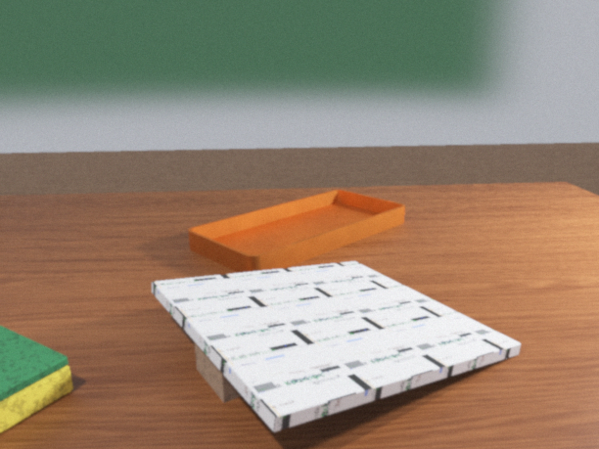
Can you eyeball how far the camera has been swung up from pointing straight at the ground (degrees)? 72
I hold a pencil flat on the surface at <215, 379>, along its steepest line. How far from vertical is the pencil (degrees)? 0
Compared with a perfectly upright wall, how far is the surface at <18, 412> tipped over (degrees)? 0
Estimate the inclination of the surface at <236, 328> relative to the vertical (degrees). 81
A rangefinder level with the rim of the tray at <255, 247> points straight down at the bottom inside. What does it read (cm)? 2
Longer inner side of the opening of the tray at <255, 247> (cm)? 23
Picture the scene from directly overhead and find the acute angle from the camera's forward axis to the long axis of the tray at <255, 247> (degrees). 47
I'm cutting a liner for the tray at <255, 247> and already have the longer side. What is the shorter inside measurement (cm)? 11
